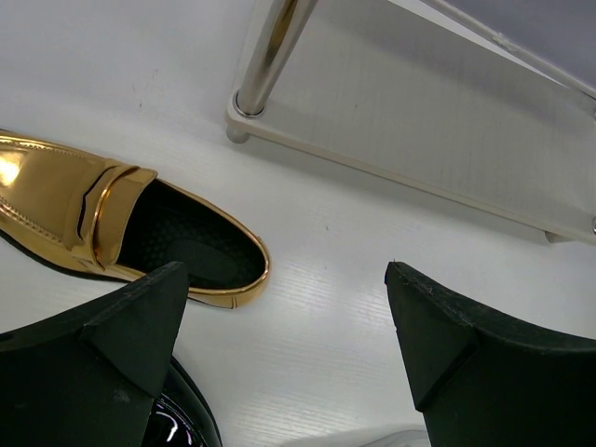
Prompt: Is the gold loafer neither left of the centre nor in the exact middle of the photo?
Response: no

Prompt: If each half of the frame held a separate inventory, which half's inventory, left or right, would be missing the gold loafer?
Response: right

